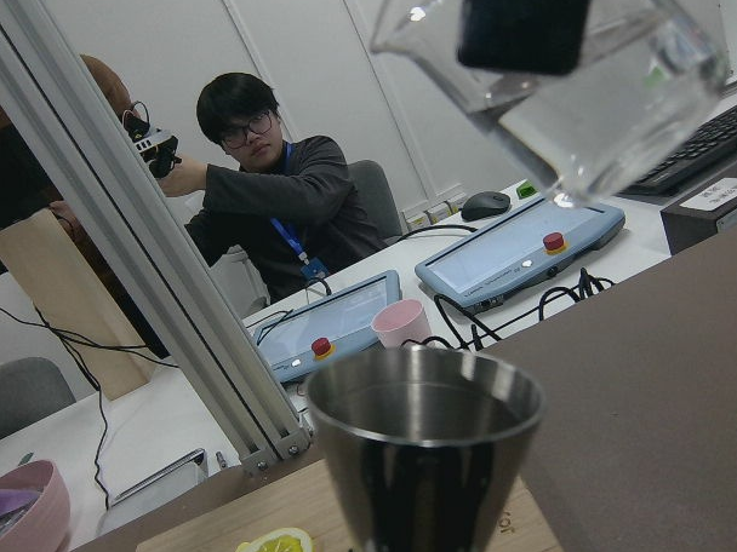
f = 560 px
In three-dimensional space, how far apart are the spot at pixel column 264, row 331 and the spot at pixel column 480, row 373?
895 mm
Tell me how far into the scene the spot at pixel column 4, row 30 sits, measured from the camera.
390 mm
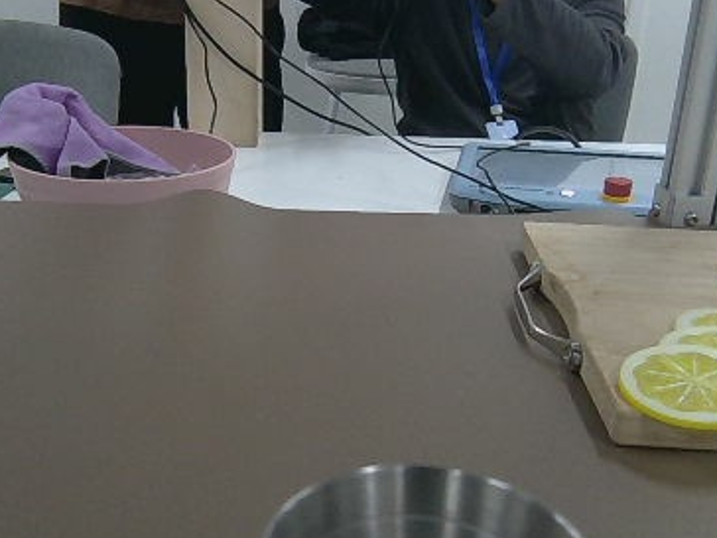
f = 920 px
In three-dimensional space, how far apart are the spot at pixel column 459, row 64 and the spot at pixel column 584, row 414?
1219 mm
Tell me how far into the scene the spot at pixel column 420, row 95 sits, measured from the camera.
1589 mm
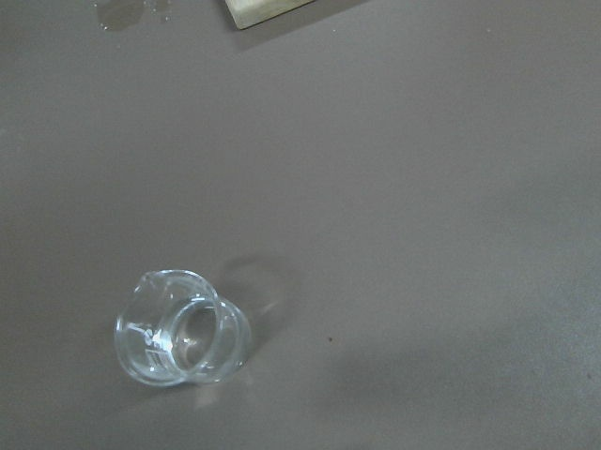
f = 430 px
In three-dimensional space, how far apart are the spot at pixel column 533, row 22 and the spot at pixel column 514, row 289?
191 mm
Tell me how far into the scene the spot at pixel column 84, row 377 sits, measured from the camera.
246 mm
